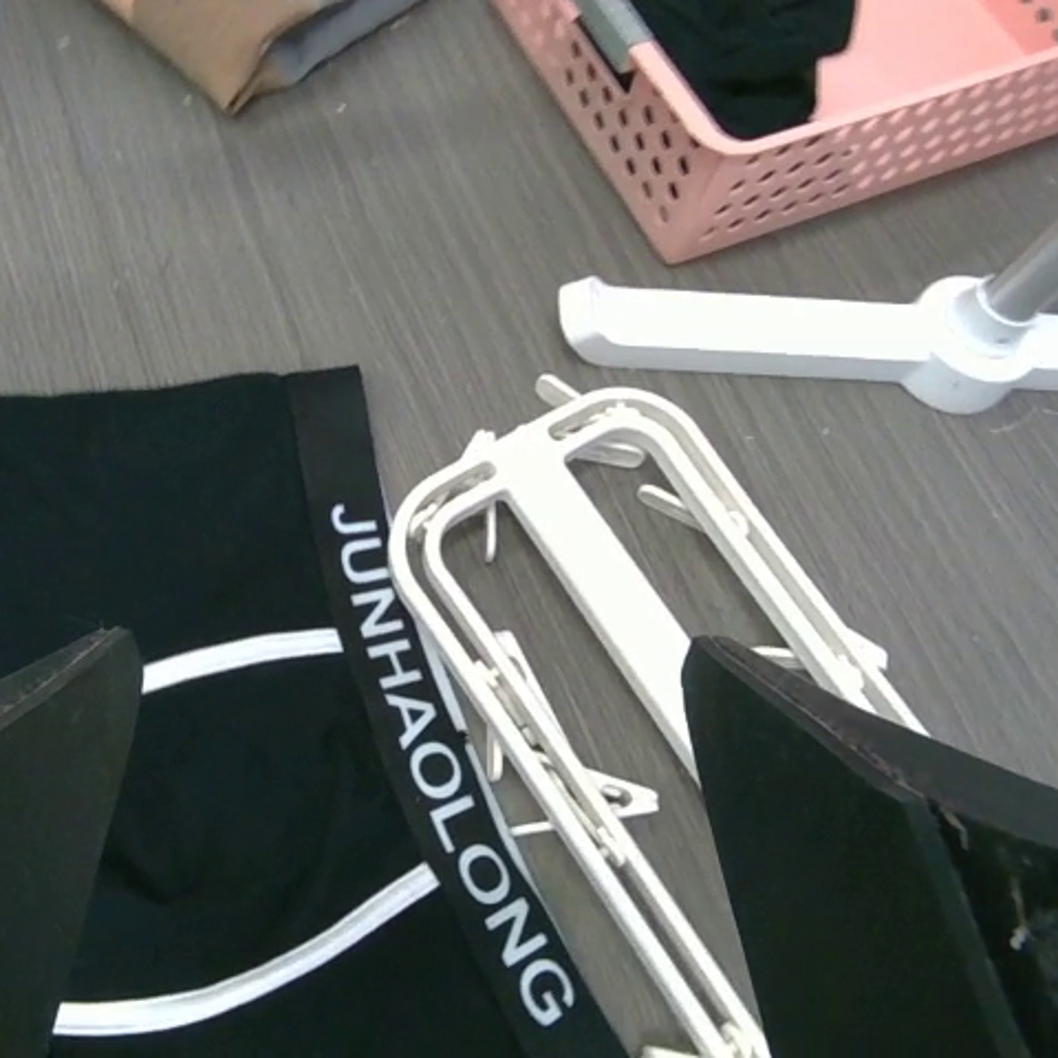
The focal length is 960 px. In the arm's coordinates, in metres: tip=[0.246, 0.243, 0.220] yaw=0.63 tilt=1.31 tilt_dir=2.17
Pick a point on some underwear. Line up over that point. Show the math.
Underwear: pixel (320, 920)
Going straight down, the gripper lands at: (340, 834)
Gap right in the image ≈ -0.006 m
Gap up in the image ≈ -0.027 m
Image right, in the arm's axes = (cos(yaw), sin(yaw)) = (cos(0.63), sin(0.63)) = (0.808, 0.589)
Image up, in the arm's axes = (-sin(yaw), cos(yaw)) = (-0.589, 0.808)
Move = gap right × image right + gap up × image up = -0.006 × (0.808, 0.589) + (-0.027) × (-0.589, 0.808) = (0.011, -0.025) m
Goal = tip + move = (0.246, 0.243) + (0.011, -0.025) = (0.257, 0.218) m
Length of the move = √(0.011² + (-0.025)²) = 0.027 m
Lined up before moving (within 0.02 m)? 0.027 ≥ 0.02, so no
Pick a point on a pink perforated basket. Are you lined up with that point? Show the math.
Pink perforated basket: pixel (1034, 76)
Going straight down, the gripper lands at: (340, 834)
Gap right in the image ≈ 0.288 m
Gap up in the image ≈ 0.312 m
Image right, in the arm's axes = (cos(yaw), sin(yaw)) = (cos(0.63), sin(0.63)) = (0.808, 0.589)
Image up, in the arm's axes = (-sin(yaw), cos(yaw)) = (-0.589, 0.808)
Move = gap right × image right + gap up × image up = 0.288 × (0.808, 0.589) + 0.312 × (-0.589, 0.808) = (0.049, 0.422) m
Goal = tip + move = (0.246, 0.243) + (0.049, 0.422) = (0.295, 0.665) m
Length of the move = √(0.049² + 0.422²) = 0.425 m
Lined up (within 0.02 m)? 0.425 ≥ 0.02, so no
